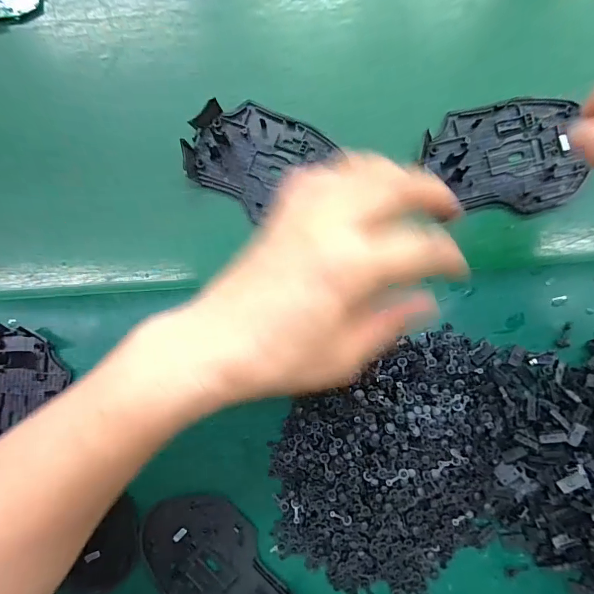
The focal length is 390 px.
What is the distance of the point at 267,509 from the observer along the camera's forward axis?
250 mm

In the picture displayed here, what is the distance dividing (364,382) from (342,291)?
106 mm

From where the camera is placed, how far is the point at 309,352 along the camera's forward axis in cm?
16.1

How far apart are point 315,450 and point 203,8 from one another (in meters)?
0.324

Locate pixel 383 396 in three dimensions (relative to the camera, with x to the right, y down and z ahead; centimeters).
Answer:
(5.3, 6.2, 23.6)

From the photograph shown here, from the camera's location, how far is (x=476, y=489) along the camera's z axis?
234mm

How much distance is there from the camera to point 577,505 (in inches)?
8.54

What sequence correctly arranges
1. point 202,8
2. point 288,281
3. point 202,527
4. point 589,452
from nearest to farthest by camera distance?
point 288,281 → point 589,452 → point 202,527 → point 202,8

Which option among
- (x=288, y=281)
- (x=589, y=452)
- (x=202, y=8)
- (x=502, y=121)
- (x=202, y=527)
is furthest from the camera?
(x=202, y=8)

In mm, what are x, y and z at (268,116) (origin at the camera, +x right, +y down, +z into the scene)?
(-20, -124, 292)

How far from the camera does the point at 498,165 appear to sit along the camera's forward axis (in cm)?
27.7

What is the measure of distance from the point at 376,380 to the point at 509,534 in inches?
5.12

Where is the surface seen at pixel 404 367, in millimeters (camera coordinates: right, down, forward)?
(68, 46, 248)

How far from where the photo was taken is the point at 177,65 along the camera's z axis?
1.016 feet

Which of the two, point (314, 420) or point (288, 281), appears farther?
point (314, 420)

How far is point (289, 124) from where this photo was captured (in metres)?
0.290

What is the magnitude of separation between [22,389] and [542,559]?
36.0 cm

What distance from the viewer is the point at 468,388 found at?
240mm

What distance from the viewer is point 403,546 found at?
23.3cm

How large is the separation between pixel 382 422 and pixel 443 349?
6.3 centimetres

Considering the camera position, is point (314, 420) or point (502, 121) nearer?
point (314, 420)

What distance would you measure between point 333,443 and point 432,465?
59mm
